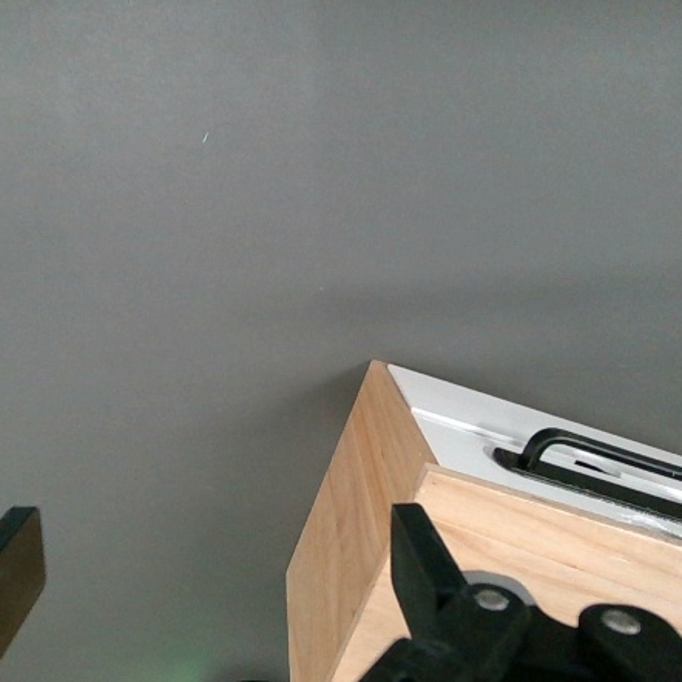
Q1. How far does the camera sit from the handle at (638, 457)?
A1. 16.4 in

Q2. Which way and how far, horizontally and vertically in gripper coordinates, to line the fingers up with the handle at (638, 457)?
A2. right 11.0 in and down 2.3 in

